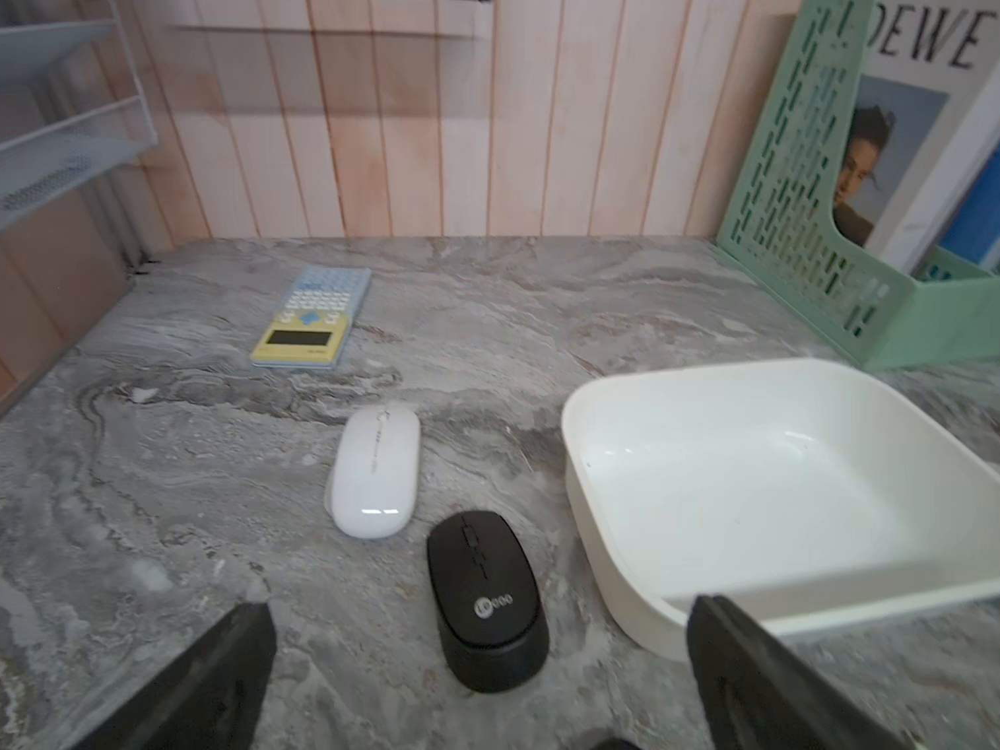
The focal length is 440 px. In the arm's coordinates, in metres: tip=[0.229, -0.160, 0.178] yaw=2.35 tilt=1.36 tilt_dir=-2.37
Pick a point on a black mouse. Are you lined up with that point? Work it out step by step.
Black mouse: pixel (494, 630)
Where the gripper would land if lowered straight down: below the picture
Gap right in the picture ≈ 0.010 m
Gap up in the picture ≈ 0.052 m
Picture right, in the arm's axes = (cos(yaw), sin(yaw)) = (cos(2.35), sin(2.35)) = (-0.703, 0.711)
Picture up, in the arm's axes = (-sin(yaw), cos(yaw)) = (-0.711, -0.703)
Move = gap right × picture right + gap up × picture up = 0.010 × (-0.703, 0.711) + 0.052 × (-0.711, -0.703) = (-0.044, -0.029) m
Goal = tip + move = (0.229, -0.160) + (-0.044, -0.029) = (0.185, -0.189) m
Distance to move = √((-0.044)² + (-0.029)²) = 0.053 m
Lined up (within 0.02 m)? 0.053 ≥ 0.02, so no
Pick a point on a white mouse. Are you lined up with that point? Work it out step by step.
White mouse: pixel (370, 495)
Where the gripper would land if lowered straight down: below the picture
Gap right in the picture ≈ -0.068 m
Gap up in the picture ≈ 0.130 m
Picture right, in the arm's axes = (cos(yaw), sin(yaw)) = (cos(2.35), sin(2.35)) = (-0.703, 0.711)
Picture up, in the arm's axes = (-sin(yaw), cos(yaw)) = (-0.711, -0.703)
Move = gap right × picture right + gap up × picture up = -0.068 × (-0.703, 0.711) + 0.130 × (-0.711, -0.703) = (-0.045, -0.140) m
Goal = tip + move = (0.229, -0.160) + (-0.045, -0.140) = (0.184, -0.300) m
Distance to move = √((-0.045)² + (-0.140)²) = 0.147 m
Lined up (within 0.02 m)? 0.147 ≥ 0.02, so no
